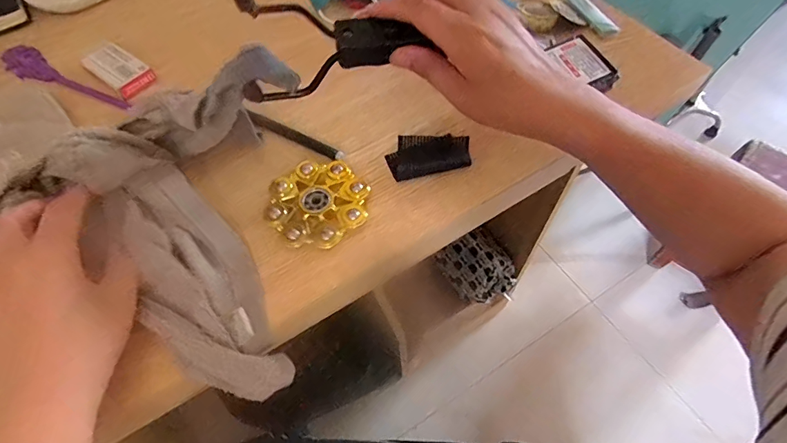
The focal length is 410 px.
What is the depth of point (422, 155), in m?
0.334
